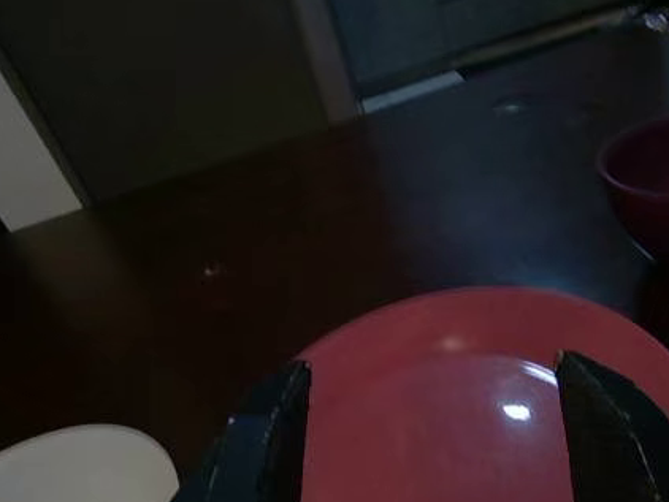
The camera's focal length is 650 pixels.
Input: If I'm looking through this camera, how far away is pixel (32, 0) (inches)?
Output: 39.3 inches
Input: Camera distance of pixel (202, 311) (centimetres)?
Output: 43.9 centimetres
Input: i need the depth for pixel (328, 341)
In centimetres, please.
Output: 33.1 centimetres
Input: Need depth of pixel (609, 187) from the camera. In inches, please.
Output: 12.1 inches
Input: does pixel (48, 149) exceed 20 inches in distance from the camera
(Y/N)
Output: Y
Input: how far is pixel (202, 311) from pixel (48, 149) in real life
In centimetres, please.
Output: 75.6 centimetres
